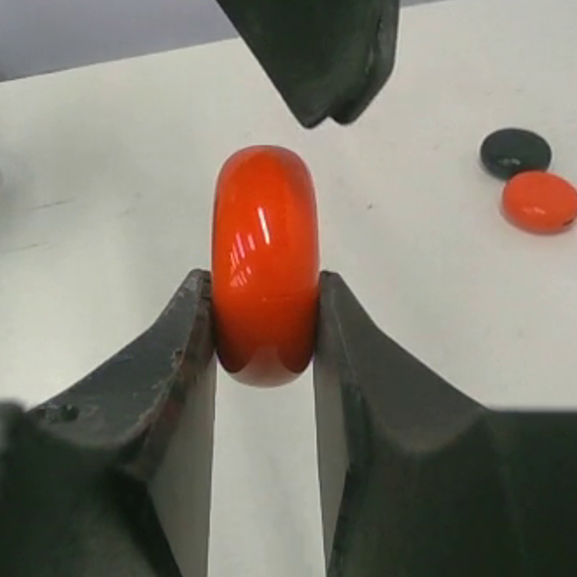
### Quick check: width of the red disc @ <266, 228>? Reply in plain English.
For the red disc @ <266, 228>, the width is 2cm.

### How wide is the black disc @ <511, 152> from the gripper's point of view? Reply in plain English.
A gripper closing on the black disc @ <511, 152> needs an opening of about 5cm.

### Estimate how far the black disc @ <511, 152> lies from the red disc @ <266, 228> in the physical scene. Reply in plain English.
The red disc @ <266, 228> and the black disc @ <511, 152> sit about 40cm from each other.

